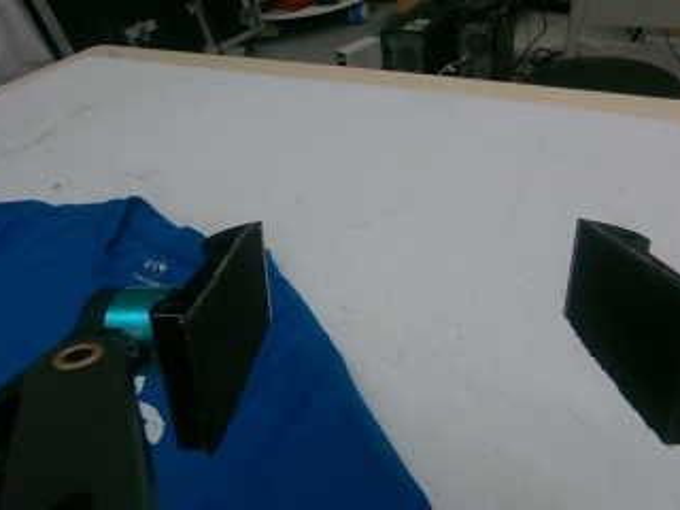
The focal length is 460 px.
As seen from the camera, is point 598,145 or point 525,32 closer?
point 598,145

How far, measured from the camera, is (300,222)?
320mm

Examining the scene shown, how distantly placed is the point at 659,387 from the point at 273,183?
0.315 m

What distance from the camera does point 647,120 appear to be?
1.125ft

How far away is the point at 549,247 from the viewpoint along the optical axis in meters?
0.263

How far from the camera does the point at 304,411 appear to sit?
0.674 ft

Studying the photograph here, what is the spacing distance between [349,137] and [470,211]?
0.144 metres

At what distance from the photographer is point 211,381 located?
0.268 ft

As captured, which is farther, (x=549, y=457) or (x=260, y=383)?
(x=260, y=383)

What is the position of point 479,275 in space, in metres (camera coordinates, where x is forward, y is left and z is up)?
(0.257, -0.079, -0.011)

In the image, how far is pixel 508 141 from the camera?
1.158ft

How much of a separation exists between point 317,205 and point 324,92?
0.636ft

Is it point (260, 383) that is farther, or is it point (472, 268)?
point (472, 268)

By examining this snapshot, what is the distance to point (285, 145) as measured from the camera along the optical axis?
40.4cm

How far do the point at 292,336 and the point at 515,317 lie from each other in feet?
0.377

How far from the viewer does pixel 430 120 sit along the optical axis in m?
0.397

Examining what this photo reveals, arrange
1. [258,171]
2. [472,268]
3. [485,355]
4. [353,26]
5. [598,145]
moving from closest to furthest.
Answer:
[485,355] < [472,268] < [598,145] < [258,171] < [353,26]

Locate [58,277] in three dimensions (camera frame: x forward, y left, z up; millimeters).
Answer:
(317, 186, -15)

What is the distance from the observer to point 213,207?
0.352m

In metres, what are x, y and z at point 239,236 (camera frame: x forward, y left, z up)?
(0.098, 0.021, 0.004)

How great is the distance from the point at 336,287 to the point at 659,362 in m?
0.203

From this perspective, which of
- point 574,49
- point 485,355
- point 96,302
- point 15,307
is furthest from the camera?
point 574,49

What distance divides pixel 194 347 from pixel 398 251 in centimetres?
21.5
